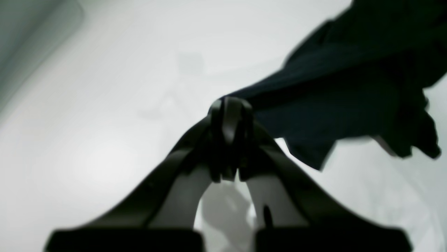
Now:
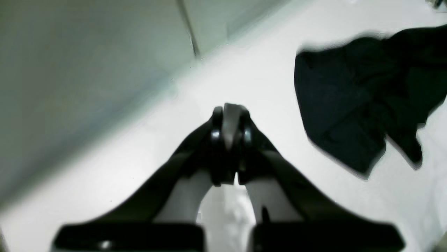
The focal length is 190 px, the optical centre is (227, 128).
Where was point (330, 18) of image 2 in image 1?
out of view
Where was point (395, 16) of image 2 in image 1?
out of view
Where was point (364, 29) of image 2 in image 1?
out of view
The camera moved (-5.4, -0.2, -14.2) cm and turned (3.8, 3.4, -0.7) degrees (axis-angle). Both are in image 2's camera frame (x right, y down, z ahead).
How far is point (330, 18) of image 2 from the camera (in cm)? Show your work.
Match in image 1: out of view, so can't triangulate
Depth: about 45.4 cm
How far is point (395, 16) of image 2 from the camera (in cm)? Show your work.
Match in image 1: out of view, so can't triangulate
Depth: about 45.4 cm
